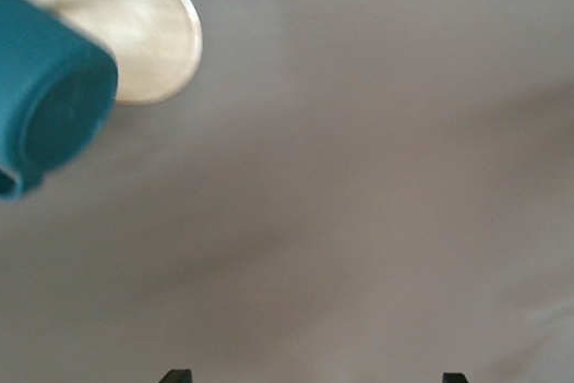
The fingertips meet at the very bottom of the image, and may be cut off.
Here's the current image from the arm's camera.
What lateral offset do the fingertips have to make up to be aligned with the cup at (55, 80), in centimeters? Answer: Left 12.4 cm.
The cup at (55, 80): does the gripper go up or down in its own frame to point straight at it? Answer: Up.
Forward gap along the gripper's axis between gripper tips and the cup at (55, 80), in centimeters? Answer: 4.0 cm.
